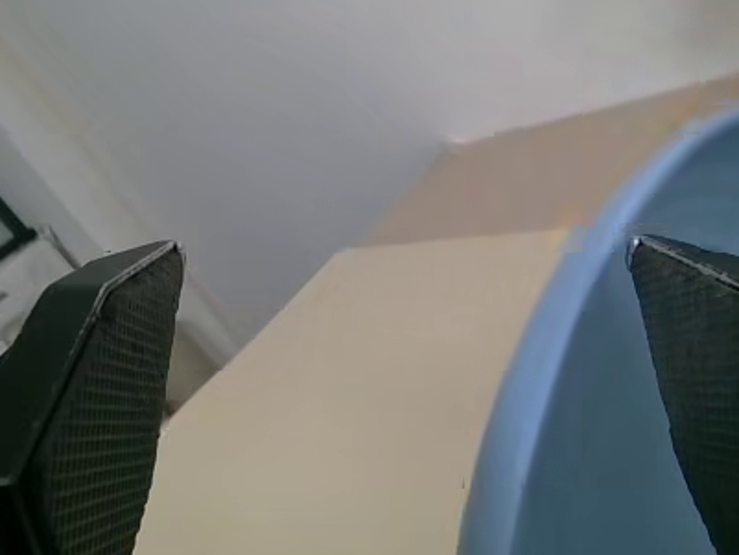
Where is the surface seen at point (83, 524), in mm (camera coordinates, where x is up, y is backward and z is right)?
(-23, -67, -26)

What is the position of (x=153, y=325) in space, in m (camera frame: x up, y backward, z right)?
(-0.006, -0.091, -0.027)

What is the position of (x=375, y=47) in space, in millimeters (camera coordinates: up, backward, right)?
(264, -818, 6)

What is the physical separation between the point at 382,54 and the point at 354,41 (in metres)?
0.038

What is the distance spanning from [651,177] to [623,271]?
16 millimetres

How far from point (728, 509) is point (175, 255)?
0.075m

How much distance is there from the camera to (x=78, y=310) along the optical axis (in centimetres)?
7.2

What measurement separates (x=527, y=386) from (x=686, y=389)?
0.062ft

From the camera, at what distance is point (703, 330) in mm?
86

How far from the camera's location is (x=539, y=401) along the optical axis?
3.55 inches

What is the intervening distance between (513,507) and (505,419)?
10mm

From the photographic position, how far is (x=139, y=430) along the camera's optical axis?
0.274 feet

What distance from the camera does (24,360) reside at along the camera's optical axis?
0.066m

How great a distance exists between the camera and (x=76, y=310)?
7.2 centimetres

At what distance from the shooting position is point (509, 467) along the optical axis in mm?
86

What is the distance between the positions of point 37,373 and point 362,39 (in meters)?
0.809

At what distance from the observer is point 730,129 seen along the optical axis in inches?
4.85

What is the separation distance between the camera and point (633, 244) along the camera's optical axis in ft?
0.328
